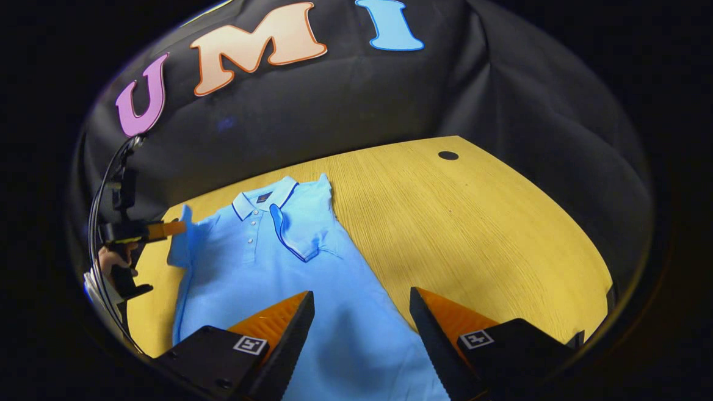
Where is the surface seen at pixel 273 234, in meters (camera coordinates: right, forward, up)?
(-0.144, 0.315, -0.065)

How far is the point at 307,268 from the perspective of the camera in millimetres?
253

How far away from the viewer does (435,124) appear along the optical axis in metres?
0.591

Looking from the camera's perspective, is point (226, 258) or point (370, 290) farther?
point (226, 258)

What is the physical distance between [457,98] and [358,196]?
58.8 cm

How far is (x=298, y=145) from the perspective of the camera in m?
0.510

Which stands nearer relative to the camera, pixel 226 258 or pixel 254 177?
pixel 226 258

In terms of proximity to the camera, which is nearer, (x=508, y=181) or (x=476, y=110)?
(x=508, y=181)

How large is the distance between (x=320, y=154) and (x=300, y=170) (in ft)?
0.287

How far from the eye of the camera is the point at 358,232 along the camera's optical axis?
29.9 centimetres

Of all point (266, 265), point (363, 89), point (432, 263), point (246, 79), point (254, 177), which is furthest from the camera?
point (254, 177)

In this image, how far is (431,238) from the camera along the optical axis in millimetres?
268

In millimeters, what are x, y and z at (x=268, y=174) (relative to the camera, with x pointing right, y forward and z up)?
(-252, 520, 89)

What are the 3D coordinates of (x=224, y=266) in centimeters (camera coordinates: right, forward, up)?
(-22.9, 26.3, -12.4)

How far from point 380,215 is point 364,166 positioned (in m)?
0.192

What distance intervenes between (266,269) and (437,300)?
0.244 m

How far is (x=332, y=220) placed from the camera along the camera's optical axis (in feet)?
1.019

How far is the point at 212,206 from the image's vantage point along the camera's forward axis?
426 mm

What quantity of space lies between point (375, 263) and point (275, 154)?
0.437 metres

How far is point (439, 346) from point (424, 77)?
2.245 ft

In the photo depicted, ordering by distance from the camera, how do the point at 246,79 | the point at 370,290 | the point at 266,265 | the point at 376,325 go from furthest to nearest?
the point at 246,79, the point at 266,265, the point at 370,290, the point at 376,325

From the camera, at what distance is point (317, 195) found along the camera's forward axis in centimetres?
37.0

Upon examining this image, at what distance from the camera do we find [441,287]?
20.2 centimetres
